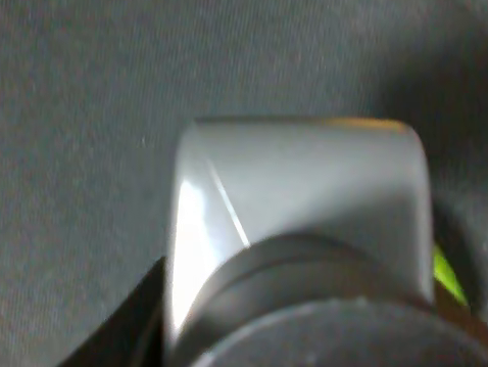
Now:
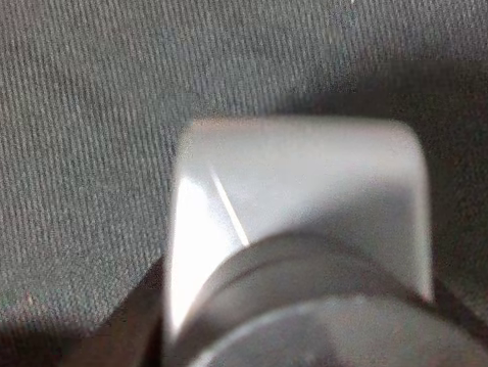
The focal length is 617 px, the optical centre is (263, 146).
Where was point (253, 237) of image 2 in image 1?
moved
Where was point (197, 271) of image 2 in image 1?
moved
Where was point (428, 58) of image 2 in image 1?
out of view
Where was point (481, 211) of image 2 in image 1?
out of view
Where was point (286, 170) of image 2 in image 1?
moved
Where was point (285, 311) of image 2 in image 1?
moved
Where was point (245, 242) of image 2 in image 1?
moved
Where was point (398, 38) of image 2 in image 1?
out of view
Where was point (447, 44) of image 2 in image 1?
out of view
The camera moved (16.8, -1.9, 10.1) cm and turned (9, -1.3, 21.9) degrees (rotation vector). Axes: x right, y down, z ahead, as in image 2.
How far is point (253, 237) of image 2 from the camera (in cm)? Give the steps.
Match in image 1: it moved, so can't triangulate
Depth by eye ≈ 8.8 cm
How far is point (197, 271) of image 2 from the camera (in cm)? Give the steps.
Match in image 1: it moved, so can't triangulate
Depth by eye ≈ 8.8 cm
